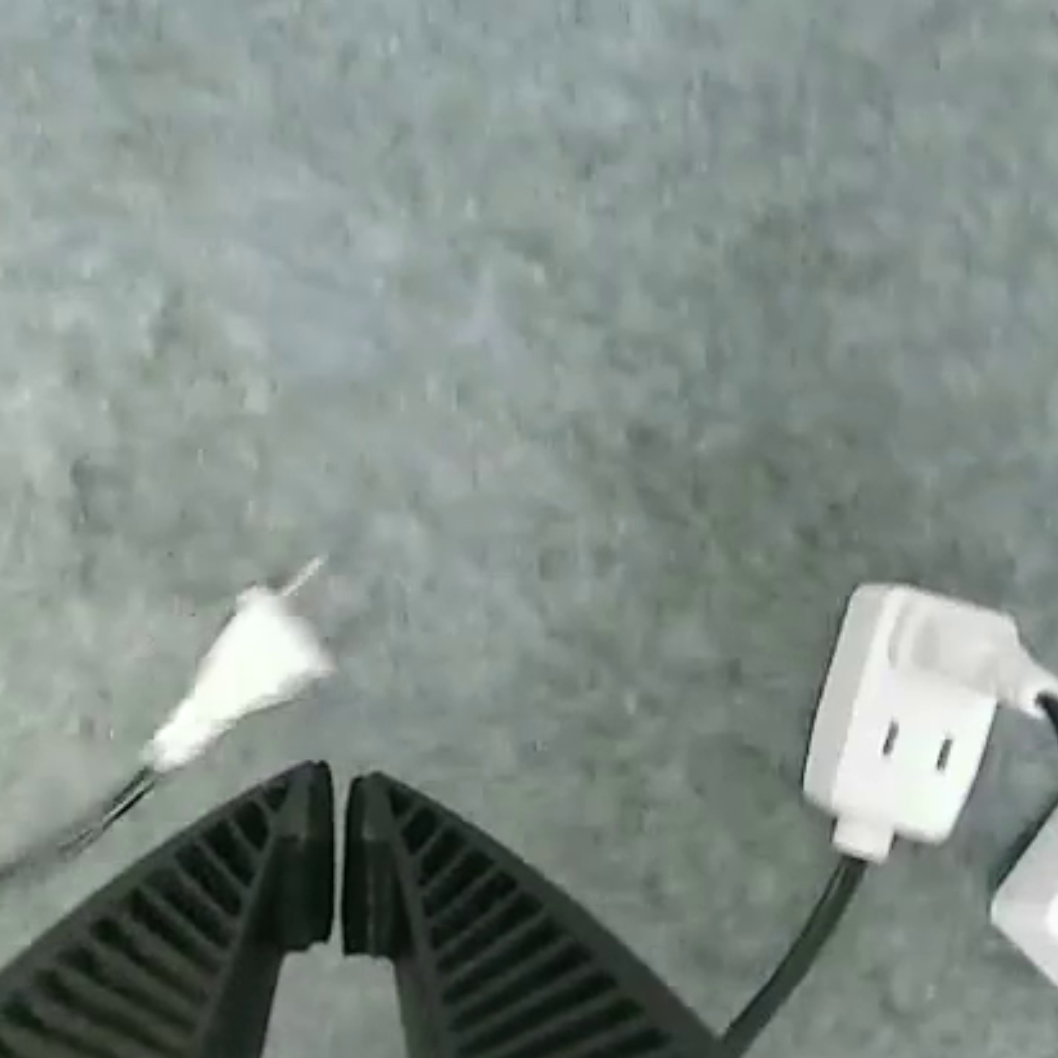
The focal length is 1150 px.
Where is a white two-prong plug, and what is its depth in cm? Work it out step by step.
Location: (923, 668)
Edges: (902, 835), (970, 606)
Size in the image = √((970 − 902)² + (835 − 606)²) = 239 px
Real size ≈ 4.9 cm
Distance = focal length × real size / size in the image = 1150 × 4.9 / 239 = 23.6 cm
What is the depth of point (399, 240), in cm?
25.6
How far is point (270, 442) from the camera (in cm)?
25.3
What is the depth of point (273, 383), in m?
0.253
